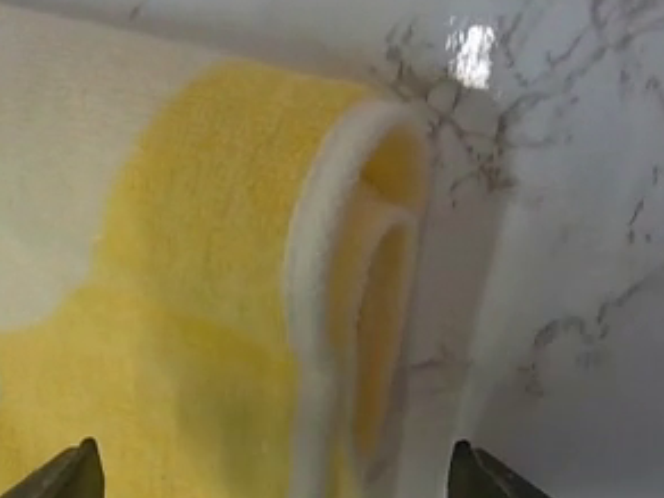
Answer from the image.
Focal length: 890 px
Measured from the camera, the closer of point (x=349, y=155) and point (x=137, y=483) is point (x=349, y=155).
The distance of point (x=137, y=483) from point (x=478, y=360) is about 2.7 inches.
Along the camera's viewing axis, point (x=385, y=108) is 5.0 inches out.
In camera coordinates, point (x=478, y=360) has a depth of 5.7 inches.
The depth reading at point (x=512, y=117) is 5.3 inches.
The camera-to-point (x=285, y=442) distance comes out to 5.4 inches.
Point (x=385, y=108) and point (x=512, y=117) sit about 0.8 inches from each other.
